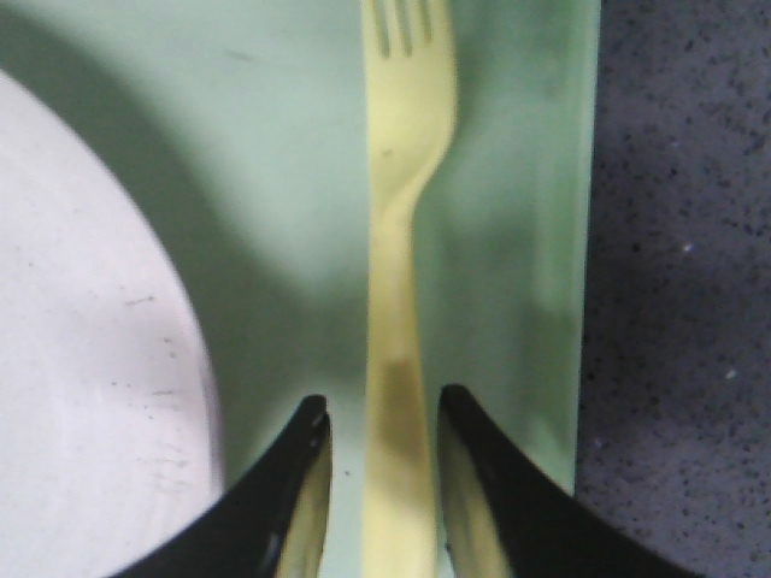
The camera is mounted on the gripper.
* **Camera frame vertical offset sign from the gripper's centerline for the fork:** up
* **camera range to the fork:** 5.6in
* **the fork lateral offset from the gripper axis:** right by 0.1in
